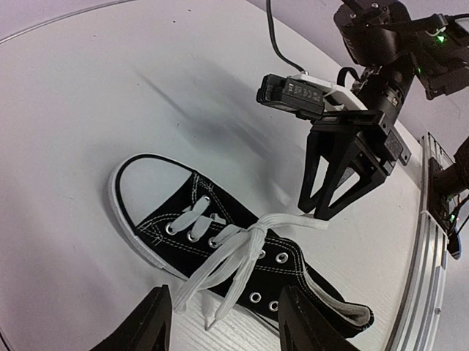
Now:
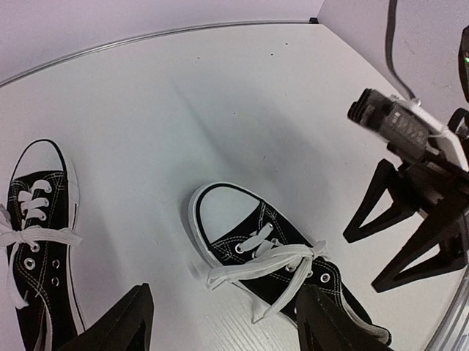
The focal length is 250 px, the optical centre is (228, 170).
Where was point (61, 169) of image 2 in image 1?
out of view
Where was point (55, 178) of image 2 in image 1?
out of view
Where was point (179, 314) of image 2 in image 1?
hidden
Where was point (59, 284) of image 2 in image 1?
out of view
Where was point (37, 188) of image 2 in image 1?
out of view
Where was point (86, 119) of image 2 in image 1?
out of view
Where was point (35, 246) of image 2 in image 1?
out of view
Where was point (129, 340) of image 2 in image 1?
on the gripper
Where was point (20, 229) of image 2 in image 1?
out of view
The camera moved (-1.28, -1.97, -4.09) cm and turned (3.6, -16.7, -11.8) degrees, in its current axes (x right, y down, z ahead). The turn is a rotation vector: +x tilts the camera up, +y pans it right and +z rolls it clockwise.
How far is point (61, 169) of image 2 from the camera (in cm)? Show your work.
In image 1: out of view, so can't triangulate
Depth ≈ 22.4 cm
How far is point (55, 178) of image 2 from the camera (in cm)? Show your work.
In image 1: out of view, so can't triangulate
Depth ≈ 21.5 cm
